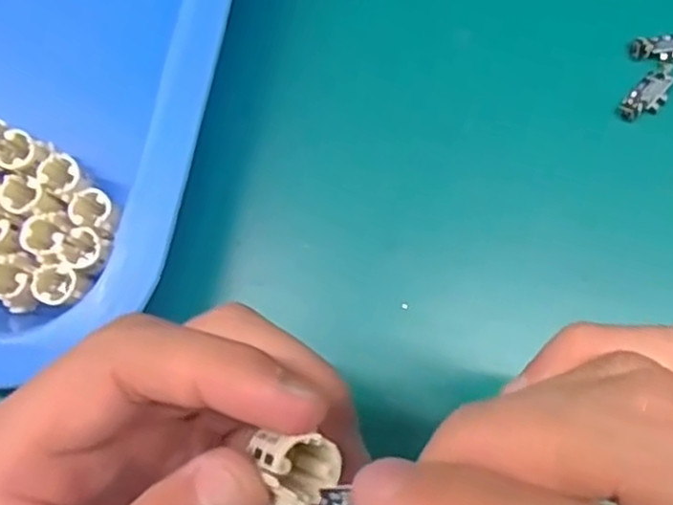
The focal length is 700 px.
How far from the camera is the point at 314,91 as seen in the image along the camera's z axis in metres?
0.272

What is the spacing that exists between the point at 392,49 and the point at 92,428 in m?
0.182

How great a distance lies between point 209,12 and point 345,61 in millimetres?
55

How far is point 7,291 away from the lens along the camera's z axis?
24.5 cm

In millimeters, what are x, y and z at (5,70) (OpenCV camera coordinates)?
(-174, -96, 385)

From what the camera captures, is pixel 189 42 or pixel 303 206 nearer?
pixel 189 42

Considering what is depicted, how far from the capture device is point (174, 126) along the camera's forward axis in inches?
9.25

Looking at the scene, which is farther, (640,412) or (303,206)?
(303,206)

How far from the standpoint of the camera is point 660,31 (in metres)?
0.265

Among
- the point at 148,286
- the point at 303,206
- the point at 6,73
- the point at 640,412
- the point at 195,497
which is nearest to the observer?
the point at 640,412

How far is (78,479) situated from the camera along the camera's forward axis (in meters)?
0.163

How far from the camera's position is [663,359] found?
12.5 centimetres

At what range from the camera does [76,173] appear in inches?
9.92

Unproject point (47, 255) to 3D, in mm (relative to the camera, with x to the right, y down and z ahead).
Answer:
(-97, 1, 247)

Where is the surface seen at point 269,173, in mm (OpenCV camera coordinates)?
(-26, -31, 279)

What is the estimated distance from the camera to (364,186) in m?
0.284

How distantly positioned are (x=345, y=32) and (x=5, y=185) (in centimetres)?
13.3

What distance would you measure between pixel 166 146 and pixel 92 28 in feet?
0.745

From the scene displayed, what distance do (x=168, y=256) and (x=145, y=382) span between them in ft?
0.292

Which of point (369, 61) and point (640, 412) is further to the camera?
point (369, 61)

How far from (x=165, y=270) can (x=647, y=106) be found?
18.6cm

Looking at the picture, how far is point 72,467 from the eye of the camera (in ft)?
0.524

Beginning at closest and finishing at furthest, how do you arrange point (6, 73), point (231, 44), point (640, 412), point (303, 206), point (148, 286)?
1. point (640, 412)
2. point (148, 286)
3. point (231, 44)
4. point (303, 206)
5. point (6, 73)
